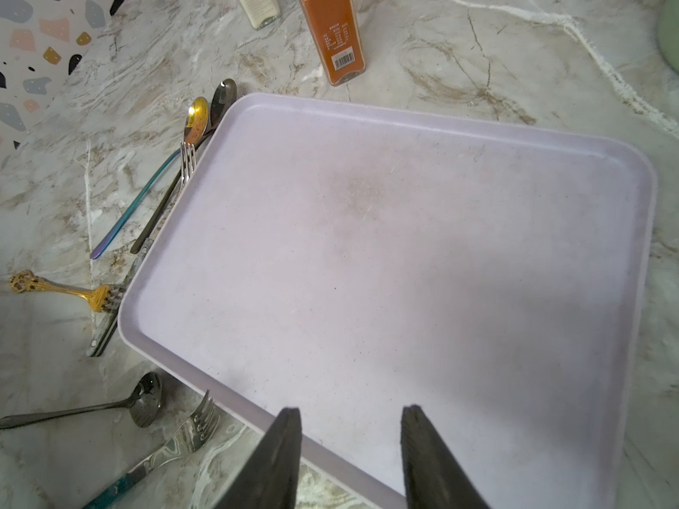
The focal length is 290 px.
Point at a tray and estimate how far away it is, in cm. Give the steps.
Position in the image: (392, 268)
Edge pixels: (135, 277), (634, 344)
Size in the image = √((634 - 135)² + (344 - 277)²) = 503 px
True size ≈ 39.0 cm
Distance from the camera = focal length × true size / size in the image = 290 × 39.0 / 503 = 22.5 cm
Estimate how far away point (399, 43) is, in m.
0.308
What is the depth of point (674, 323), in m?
0.174
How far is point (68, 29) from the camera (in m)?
0.499
